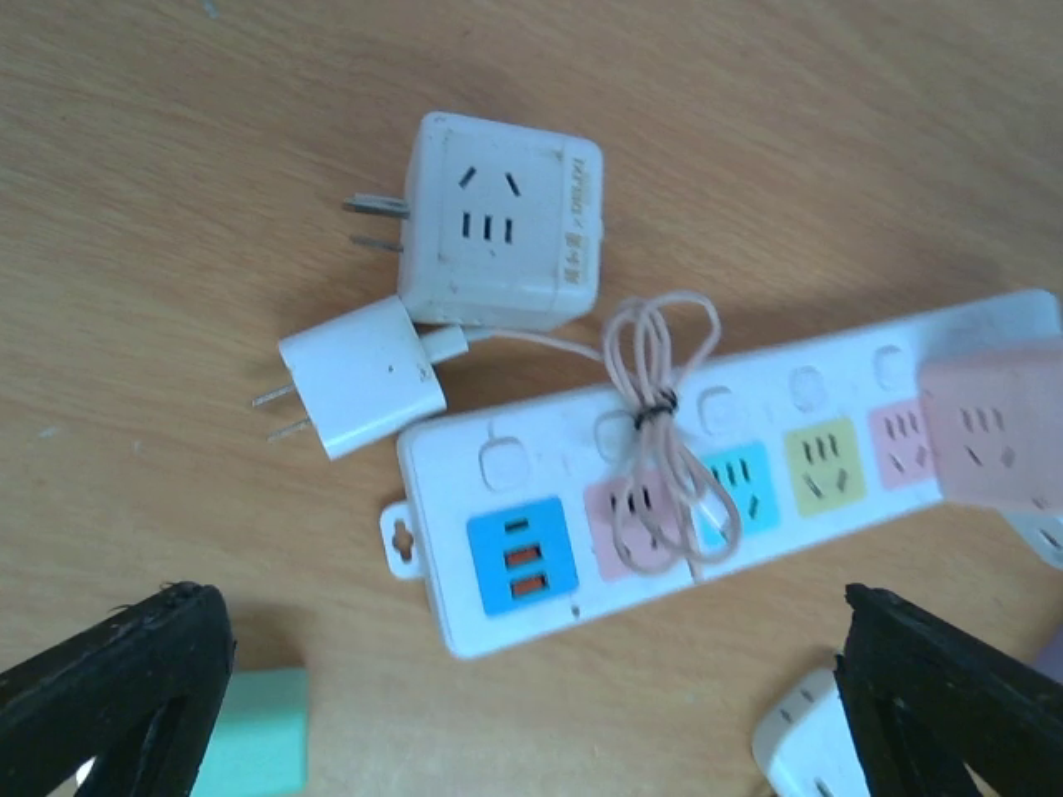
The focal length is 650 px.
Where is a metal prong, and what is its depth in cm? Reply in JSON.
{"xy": [362, 203], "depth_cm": 22.5}
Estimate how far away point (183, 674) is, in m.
0.08
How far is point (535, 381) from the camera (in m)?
0.25
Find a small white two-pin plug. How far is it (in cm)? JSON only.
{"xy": [362, 374], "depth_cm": 20.8}
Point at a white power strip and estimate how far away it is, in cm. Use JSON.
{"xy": [809, 430], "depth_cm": 25.1}
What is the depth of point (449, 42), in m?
0.25
